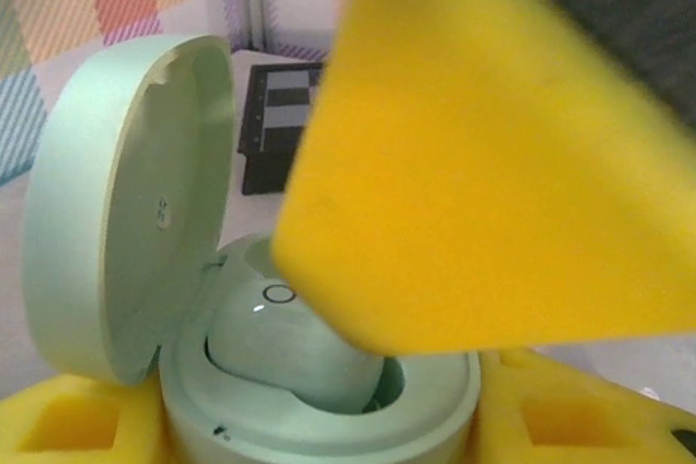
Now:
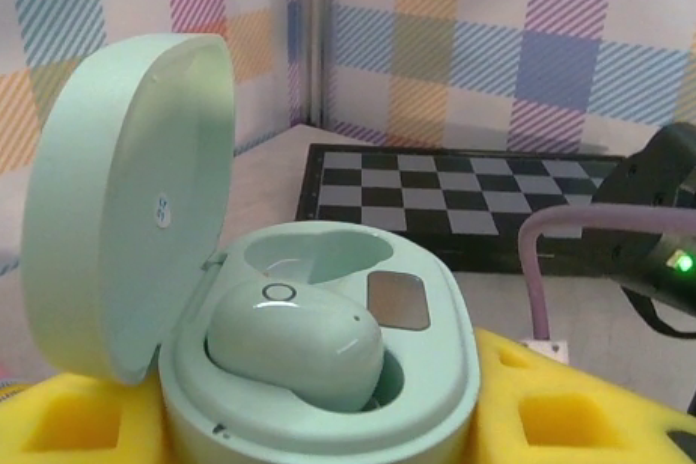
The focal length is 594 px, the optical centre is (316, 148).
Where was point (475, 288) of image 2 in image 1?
hidden
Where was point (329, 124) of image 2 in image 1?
[273, 47]
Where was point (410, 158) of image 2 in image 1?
hidden
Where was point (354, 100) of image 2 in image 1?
[298, 19]
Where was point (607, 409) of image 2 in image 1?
on the gripper
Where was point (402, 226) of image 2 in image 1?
hidden
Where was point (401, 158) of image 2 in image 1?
hidden
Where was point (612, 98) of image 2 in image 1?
out of view
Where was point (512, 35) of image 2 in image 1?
out of view
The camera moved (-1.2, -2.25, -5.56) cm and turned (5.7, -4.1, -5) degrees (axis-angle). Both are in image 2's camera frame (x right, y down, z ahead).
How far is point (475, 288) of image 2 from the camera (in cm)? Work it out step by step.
Same point in image 1: hidden, so can't triangulate
Estimated depth ≈ 51.0 cm
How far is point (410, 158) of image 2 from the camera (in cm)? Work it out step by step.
Same point in image 1: hidden, so can't triangulate
Estimated depth ≈ 65.3 cm
